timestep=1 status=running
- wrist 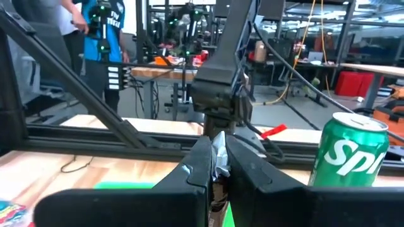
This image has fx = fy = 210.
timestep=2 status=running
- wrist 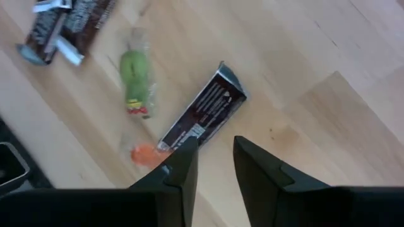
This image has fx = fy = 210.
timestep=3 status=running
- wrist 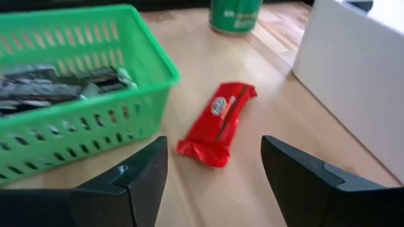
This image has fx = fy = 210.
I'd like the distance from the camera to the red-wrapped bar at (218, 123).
The red-wrapped bar at (218, 123) sits about 0.15 metres away.
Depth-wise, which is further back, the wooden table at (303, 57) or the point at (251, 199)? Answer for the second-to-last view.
Looks like the wooden table at (303, 57).
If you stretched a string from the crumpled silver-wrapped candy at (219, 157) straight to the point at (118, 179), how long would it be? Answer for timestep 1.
It's about 0.26 metres.
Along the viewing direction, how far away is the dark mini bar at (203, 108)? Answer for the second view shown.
Roughly 0.15 metres.
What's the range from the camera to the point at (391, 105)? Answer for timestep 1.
The point at (391, 105) sits about 2.25 metres away.
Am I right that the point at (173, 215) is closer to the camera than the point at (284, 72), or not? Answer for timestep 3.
Yep
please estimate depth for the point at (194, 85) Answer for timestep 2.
Its depth is about 0.16 metres.
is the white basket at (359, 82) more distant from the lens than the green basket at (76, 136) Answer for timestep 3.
Yep
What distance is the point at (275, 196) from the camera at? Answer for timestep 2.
About 0.06 metres.
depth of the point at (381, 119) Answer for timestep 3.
I'd estimate 0.15 metres.
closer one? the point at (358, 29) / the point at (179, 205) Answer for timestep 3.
Should be the point at (179, 205).
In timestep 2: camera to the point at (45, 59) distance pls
Maybe 0.19 metres.
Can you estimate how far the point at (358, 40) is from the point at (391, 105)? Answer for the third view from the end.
That's roughly 2.55 metres.
